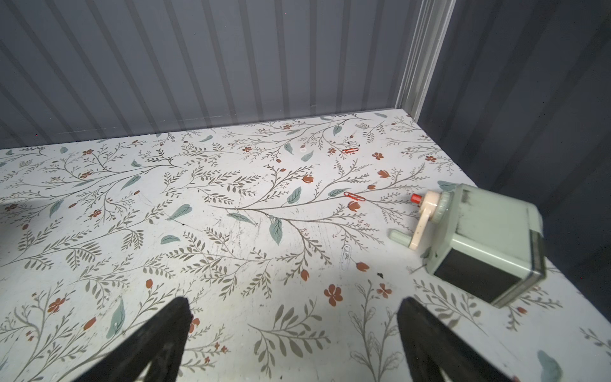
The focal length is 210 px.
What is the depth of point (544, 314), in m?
0.175
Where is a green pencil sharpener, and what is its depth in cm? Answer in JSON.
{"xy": [487, 255], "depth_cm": 15.7}
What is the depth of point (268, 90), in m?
0.425
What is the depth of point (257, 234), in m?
0.244
